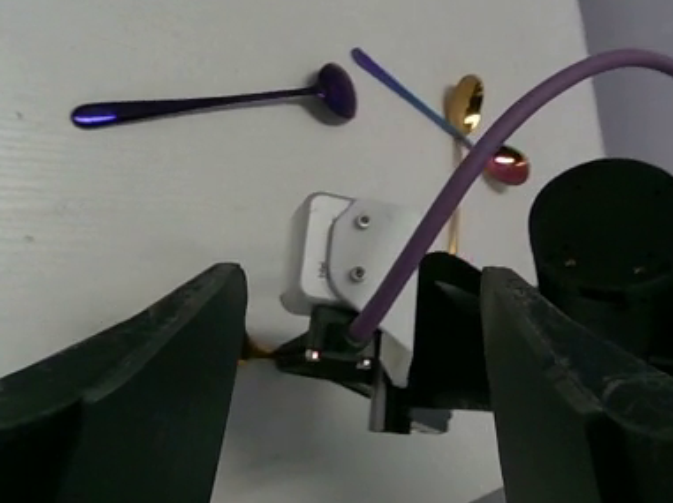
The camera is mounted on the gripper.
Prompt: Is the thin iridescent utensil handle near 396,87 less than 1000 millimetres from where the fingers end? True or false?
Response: true

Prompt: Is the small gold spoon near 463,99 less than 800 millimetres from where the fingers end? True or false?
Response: true

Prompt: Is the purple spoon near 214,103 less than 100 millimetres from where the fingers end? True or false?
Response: false

